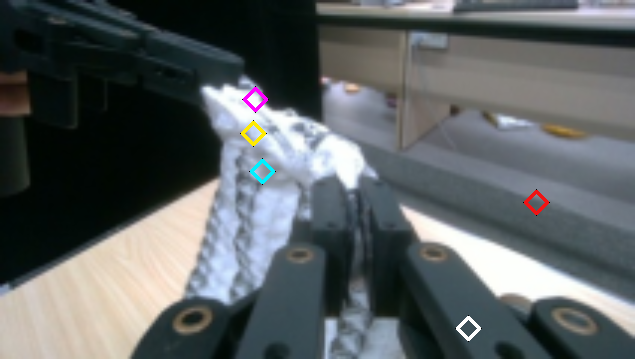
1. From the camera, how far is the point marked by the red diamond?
140.0 cm, roughly.
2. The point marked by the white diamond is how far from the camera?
Around 4.8 cm.
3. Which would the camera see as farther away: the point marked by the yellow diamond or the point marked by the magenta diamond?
It would be the point marked by the magenta diamond.
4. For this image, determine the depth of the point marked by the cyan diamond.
I'd say 11.1 cm.
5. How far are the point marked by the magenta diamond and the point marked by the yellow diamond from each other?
4.6 cm
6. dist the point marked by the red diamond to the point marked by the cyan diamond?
Close to 161.7 cm.
